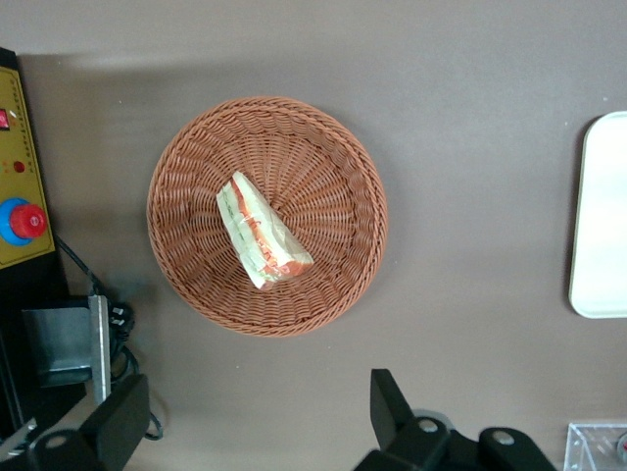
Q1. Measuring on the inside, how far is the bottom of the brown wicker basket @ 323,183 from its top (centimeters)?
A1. 4.2

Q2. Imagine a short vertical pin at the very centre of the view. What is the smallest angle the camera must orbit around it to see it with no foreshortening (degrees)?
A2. 77

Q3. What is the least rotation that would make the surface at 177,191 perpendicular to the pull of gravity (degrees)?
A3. 58

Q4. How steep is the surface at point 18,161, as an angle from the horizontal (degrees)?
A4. 89

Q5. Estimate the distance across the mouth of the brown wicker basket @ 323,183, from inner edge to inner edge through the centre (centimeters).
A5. 27.5

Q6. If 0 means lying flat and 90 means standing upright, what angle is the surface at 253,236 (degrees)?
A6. 38

